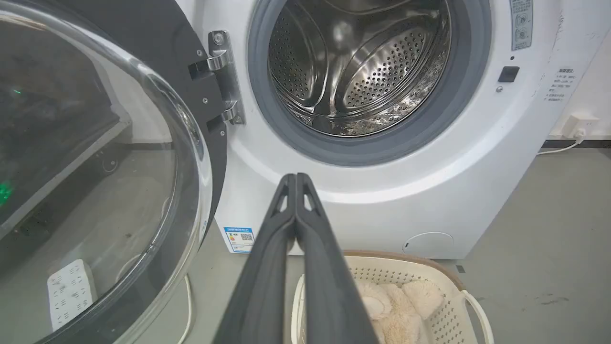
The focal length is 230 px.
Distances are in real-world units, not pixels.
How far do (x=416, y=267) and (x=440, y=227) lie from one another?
0.355 feet

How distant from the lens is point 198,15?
11.68 inches

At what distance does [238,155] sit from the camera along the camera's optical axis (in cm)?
42.2

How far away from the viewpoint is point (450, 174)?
1.362 feet

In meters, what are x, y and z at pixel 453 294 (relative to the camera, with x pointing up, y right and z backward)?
(-0.235, 0.279, -0.418)

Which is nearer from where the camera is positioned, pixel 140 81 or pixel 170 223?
pixel 140 81

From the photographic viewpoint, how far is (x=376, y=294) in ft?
1.291

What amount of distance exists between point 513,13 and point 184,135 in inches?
16.22

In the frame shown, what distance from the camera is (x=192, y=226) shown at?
0.247 metres

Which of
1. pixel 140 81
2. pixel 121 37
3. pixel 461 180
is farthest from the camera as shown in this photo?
pixel 461 180

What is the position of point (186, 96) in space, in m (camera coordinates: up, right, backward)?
(0.085, -0.139, -0.277)

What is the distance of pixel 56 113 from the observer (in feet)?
0.591

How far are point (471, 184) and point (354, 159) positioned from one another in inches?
8.68

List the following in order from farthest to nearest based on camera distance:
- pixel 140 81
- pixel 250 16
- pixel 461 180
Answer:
1. pixel 461 180
2. pixel 250 16
3. pixel 140 81

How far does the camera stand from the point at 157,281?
246 millimetres

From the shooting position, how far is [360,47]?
0.581 metres

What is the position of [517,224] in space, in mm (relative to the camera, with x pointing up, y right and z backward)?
(-173, 651, -675)

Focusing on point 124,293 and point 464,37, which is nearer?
point 124,293

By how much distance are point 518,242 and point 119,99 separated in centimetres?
92.5

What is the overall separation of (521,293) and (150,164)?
0.808 metres

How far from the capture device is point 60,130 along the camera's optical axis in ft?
0.615

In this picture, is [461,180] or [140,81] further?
[461,180]

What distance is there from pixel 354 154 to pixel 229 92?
238mm
